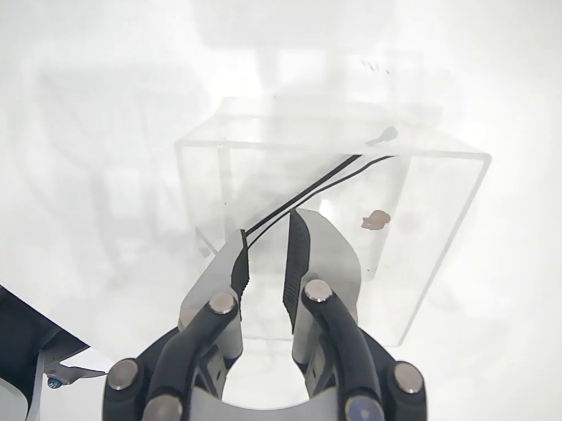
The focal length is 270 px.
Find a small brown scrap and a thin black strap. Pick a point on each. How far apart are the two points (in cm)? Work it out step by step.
Small brown scrap: pixel (374, 221), depth ≈ 14.2 cm
Thin black strap: pixel (335, 172), depth ≈ 12.5 cm
Difference across the image ≈ 3.4 cm
Depth difference = 14.2 − 12.5 = 1.7 cm
Straight-line distance = √(difference across the image² + depth difference²) = √(3.4² + 1.7²) = 3.8 cm
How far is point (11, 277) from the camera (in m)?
0.18
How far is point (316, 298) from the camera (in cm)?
8.3
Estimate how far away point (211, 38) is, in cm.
10.2
